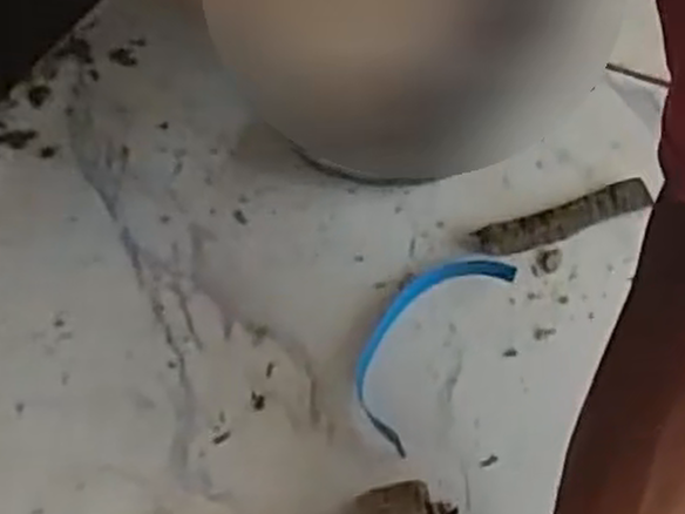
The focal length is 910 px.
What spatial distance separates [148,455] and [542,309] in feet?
0.740

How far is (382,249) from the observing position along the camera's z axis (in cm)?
57.5

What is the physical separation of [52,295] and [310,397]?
0.178m

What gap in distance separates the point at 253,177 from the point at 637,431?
34.8 cm

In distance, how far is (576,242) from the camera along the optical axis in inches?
21.27

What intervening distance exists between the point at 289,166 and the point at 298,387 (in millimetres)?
151

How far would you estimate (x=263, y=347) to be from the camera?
567 millimetres

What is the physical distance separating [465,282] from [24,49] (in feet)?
1.271

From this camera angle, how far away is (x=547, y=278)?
0.534 metres

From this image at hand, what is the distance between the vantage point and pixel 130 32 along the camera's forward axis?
2.360 feet

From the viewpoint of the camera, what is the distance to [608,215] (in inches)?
20.86

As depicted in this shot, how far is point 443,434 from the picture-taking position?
0.510 metres

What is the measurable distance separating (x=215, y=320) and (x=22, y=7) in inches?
12.10

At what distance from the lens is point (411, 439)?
0.513 meters

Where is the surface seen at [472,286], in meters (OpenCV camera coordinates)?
(0.077, 0.018, 0.541)

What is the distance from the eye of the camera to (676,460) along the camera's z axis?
323 mm

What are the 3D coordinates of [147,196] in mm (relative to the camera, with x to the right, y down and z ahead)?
(-117, -42, 642)

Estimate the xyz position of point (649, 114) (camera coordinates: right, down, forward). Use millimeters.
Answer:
(200, -92, 570)
